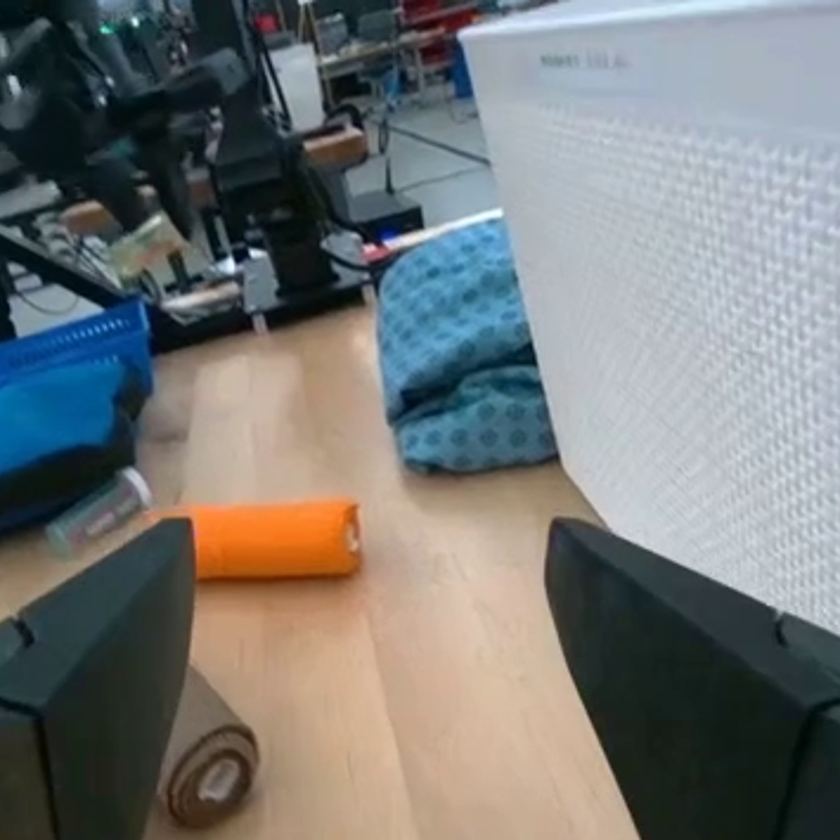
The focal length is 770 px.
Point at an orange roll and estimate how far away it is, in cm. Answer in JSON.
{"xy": [294, 540], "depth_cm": 36.8}
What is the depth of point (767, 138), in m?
0.146
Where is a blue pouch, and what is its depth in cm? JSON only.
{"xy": [5, 460], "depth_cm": 46.8}
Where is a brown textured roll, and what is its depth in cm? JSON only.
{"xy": [209, 767], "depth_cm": 26.1}
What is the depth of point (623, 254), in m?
0.232
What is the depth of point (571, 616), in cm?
9.8
